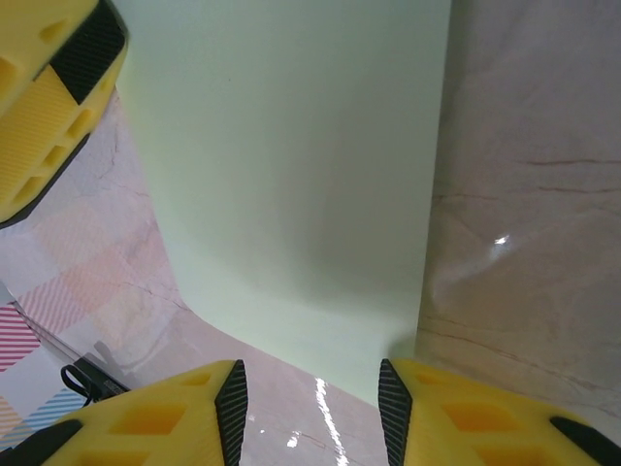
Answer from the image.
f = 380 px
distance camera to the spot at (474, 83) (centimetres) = 5.7
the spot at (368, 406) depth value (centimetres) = 12.1
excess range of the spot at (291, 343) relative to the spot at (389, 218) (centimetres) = 5.0
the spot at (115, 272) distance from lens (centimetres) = 20.0
